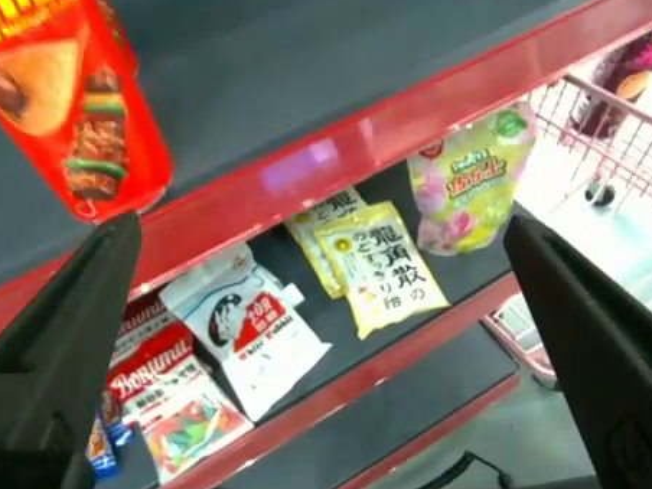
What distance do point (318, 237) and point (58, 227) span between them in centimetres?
47.7

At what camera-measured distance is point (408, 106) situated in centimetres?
29.1

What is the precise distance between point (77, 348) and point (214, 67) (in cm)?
27.8

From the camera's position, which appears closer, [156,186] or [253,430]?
[156,186]

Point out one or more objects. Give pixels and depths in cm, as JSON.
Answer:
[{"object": "red can", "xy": [46, 84], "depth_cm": 17.8}]

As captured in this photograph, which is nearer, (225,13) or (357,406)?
(225,13)

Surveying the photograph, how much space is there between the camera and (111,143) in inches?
8.29

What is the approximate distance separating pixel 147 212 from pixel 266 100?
0.338 feet

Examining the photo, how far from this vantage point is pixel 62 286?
0.09m

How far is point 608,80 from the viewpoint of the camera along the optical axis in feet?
2.08

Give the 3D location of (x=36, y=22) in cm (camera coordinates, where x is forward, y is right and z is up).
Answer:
(16.3, -10.4, 8.0)

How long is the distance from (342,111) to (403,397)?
820mm

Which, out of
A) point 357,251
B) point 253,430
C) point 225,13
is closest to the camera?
point 225,13

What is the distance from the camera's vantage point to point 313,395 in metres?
0.60

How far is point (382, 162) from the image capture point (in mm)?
297

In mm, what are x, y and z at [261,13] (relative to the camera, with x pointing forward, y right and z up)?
(361, -50, 177)

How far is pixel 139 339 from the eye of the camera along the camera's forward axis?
62.4cm

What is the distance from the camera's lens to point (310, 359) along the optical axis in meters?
0.61
